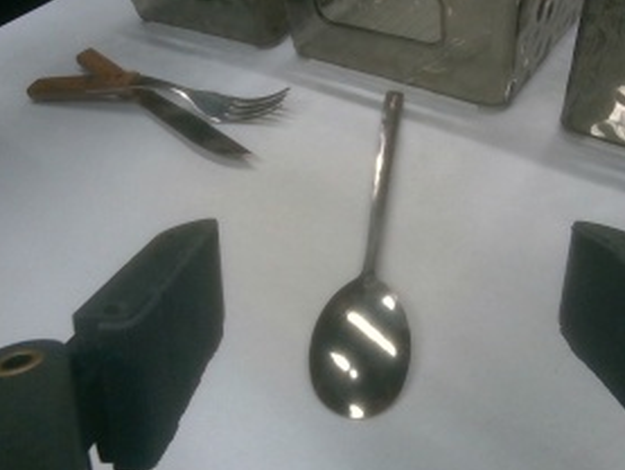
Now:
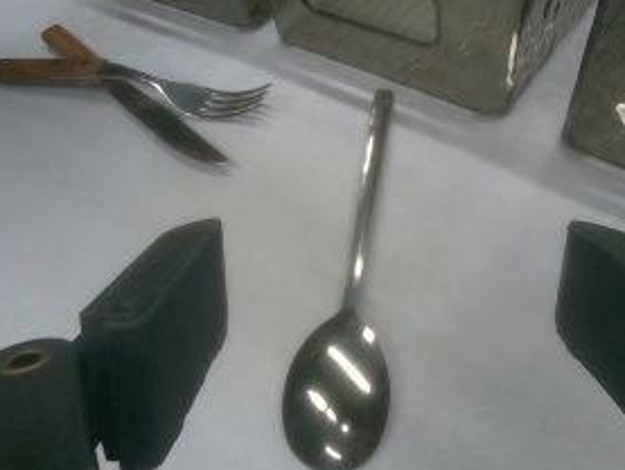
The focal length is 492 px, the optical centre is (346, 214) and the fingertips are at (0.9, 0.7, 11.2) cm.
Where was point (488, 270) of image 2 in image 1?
[497, 238]
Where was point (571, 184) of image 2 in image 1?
[571, 162]
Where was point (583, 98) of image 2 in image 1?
[578, 83]
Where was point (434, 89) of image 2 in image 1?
[441, 87]
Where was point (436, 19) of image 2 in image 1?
[441, 19]
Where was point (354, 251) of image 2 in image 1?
[373, 226]
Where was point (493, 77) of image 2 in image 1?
[494, 72]
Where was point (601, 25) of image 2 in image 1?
[590, 11]
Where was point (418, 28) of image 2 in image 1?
[425, 30]
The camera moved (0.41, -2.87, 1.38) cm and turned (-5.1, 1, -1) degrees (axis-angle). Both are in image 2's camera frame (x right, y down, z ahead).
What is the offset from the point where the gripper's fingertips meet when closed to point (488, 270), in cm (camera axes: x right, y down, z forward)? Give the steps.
Same point in image 1: (497, 238)
Lens distortion: small
Corrected for the turn = (497, 238) rotated by (5.1, -1, 1) degrees = (488, 197)
Shift in y = 197 - 270 = -73 px
Pixels from centre = 197 - 214 = -17 px
Depth = (focal length · move down - pixels from centre · move ahead) / shift = (492 · (-2.87) - (-17) · 1.38) / (-73) = (-1412.04 - (-23.46)) / (-73) = -1388.58 / (-73) = 19.0 cm
Right of the camera = (x - centre x) · depth / focal length = (488 - 346) · 19.0 / 492 = 5.5 cm
Down from the camera = (y - centre y) · depth / focal length = (270 - 214) · 19.0 / 492 = 2.2 cm
From the fingertips = (right, down, depth) - fingertips = (5.5, 2.2, 19.0) - (0.9, 0.7, 11.2) = (4.6, 1.5, 7.8) cm
Between the fingers? no
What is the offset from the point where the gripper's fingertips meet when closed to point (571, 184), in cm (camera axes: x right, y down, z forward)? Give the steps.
Same point in image 1: (571, 162)
Lens distortion: small
Corrected for the turn = (571, 162) rotated by (5.1, -1, 1) degrees = (565, 122)
Shift in y = 122 - 184 = -62 px
Pixels from centre = 122 - 214 = -92 px
Depth = (focal length · move down - pixels from centre · move ahead) / shift = (492 · (-2.87) - (-92) · 1.38) / (-62) = (-1412.04 - (-126.96)) / (-62) = -1285.08 / (-62) = 20.7 cm
Right of the camera = (x - centre x) · depth / focal length = (571 - 346) · 20.7 / 492 = 9.5 cm
Down from the camera = (y - centre y) · depth / focal length = (184 - 214) · 20.7 / 492 = -1.3 cm
From the fingertips = (right, down, depth) - fingertips = (9.5, -1.3, 20.7) - (0.9, 0.7, 11.2) = (8.6, -2.0, 9.5) cm
Between the fingers? no
